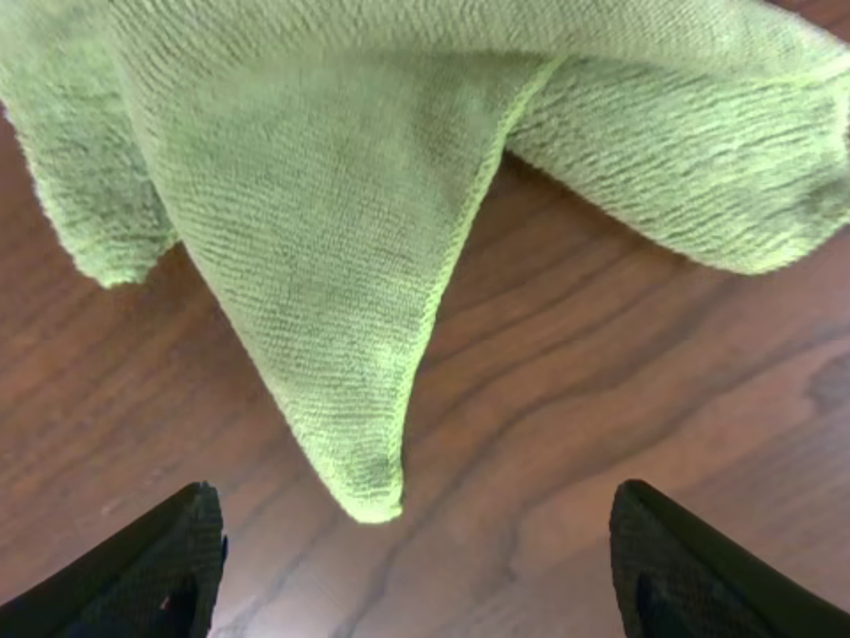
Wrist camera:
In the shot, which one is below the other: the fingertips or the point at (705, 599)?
The point at (705, 599).
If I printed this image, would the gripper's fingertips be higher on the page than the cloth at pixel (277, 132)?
No.
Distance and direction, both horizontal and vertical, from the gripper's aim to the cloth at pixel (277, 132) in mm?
30mm to the left / 55mm up.
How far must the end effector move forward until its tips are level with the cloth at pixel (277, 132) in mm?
Around 62mm.
